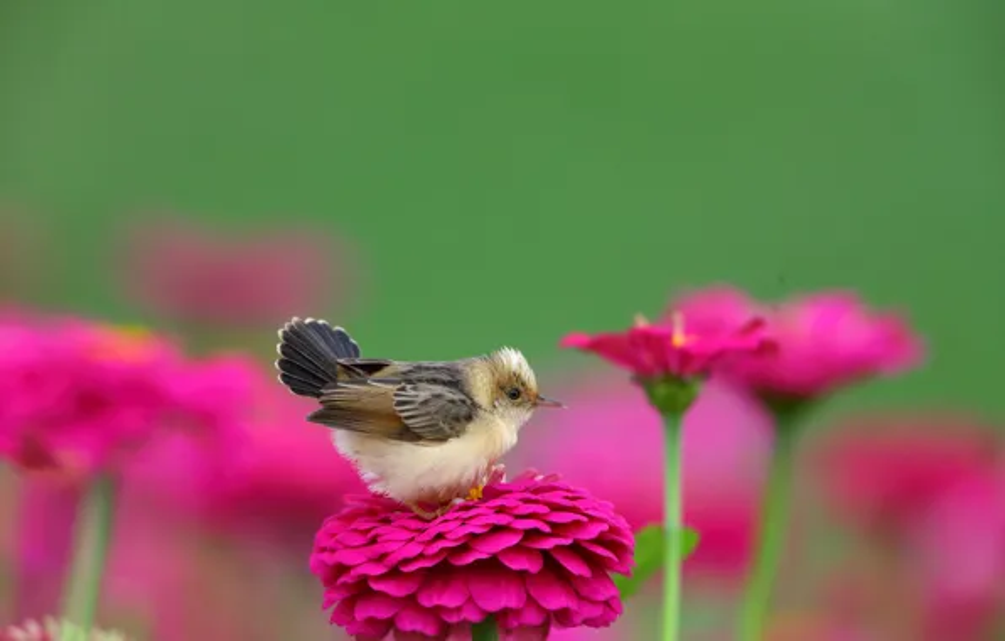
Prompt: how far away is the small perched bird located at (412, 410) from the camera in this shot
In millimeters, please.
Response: It's 735 millimeters away.

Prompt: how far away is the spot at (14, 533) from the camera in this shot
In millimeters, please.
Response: It's 1043 millimeters away.

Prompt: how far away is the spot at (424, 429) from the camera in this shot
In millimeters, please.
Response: It's 737 millimeters away.

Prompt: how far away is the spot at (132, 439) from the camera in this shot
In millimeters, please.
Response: It's 838 millimeters away.

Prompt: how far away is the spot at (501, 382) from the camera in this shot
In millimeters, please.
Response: It's 765 millimeters away.

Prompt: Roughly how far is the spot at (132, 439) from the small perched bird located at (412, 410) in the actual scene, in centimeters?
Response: approx 14.4 centimeters

